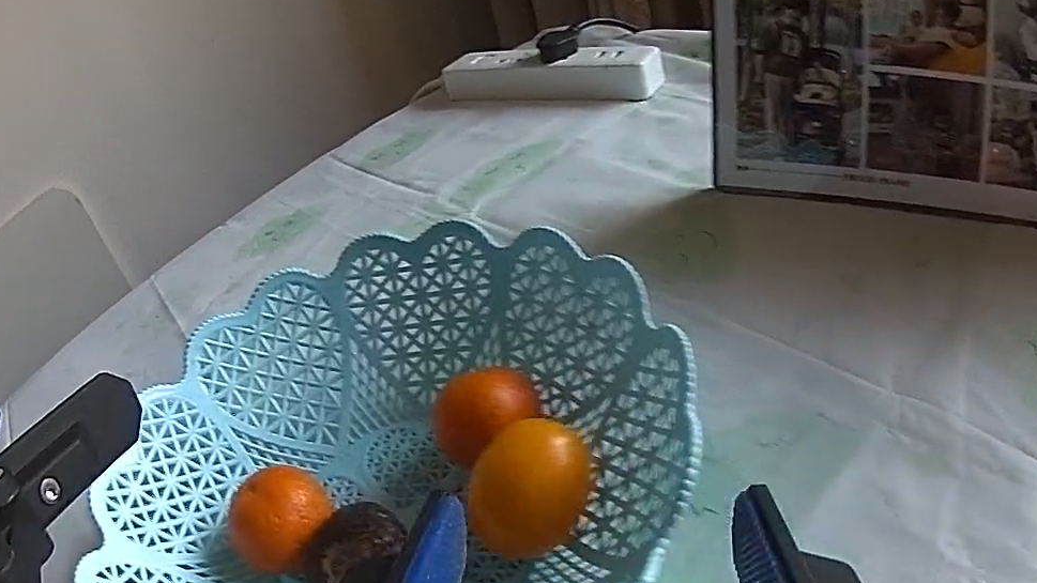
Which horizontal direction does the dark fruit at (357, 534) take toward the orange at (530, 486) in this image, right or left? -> right
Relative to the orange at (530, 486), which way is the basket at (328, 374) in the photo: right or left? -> left
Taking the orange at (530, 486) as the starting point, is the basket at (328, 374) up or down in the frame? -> up
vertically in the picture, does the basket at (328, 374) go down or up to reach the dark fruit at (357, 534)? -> down
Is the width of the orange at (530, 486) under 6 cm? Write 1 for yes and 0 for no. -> 1
